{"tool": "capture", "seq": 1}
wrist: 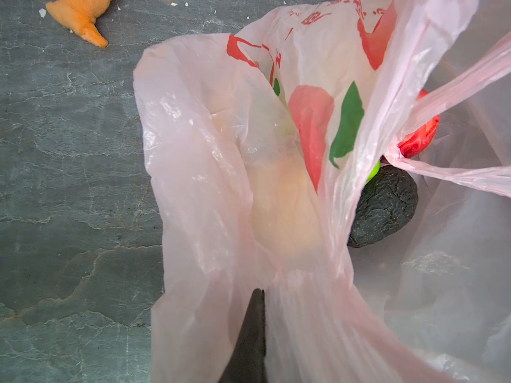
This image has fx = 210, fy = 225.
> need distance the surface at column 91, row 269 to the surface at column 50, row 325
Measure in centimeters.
That's roughly 4.3 centimetres.
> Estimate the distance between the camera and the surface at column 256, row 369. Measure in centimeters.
Somewhere near 5.9 centimetres.
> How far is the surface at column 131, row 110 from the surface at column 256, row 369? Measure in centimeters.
I'd say 23.4 centimetres.
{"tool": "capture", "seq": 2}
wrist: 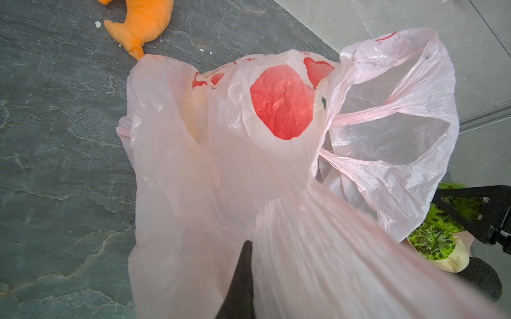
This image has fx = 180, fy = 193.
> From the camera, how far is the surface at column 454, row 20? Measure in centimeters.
The surface at column 454, row 20 sits about 42.8 centimetres away.
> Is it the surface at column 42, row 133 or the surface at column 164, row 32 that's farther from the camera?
The surface at column 164, row 32 is farther.
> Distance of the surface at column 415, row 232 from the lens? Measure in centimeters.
Approximately 31.8 centimetres.
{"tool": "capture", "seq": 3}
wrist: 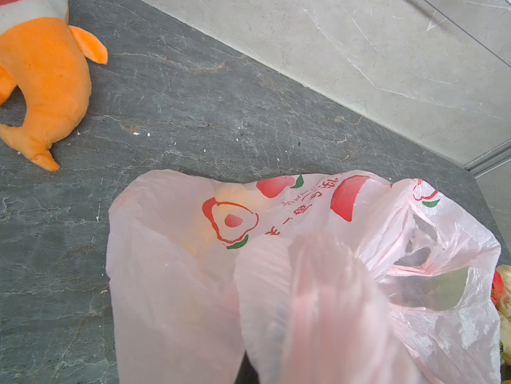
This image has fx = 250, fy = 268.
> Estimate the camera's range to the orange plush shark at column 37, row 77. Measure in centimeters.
Around 25.8 centimetres.
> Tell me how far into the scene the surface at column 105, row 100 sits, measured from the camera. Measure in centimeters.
Around 33.3 centimetres.
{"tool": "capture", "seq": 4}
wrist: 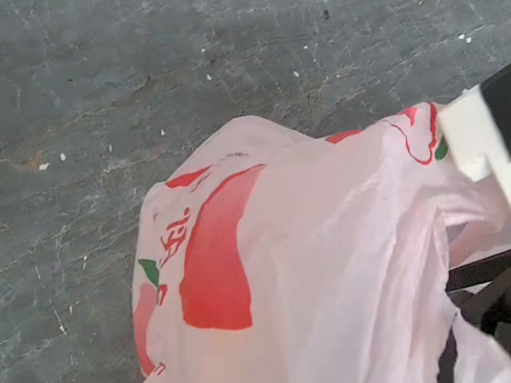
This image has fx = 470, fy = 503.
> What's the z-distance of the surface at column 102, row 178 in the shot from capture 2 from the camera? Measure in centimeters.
It's roughly 18.1 centimetres from the lens.
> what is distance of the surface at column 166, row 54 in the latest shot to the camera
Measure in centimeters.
Maybe 41.2 centimetres.
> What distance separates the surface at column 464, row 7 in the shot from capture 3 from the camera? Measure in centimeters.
It's about 40.9 centimetres away.
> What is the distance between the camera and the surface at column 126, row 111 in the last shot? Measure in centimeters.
Approximately 39.7 centimetres.
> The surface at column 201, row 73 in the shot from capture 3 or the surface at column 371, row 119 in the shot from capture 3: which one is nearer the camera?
The surface at column 201, row 73 in the shot from capture 3 is nearer the lens.
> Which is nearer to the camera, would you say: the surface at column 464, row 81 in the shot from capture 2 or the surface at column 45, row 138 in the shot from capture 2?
The nearer one is the surface at column 45, row 138 in the shot from capture 2.
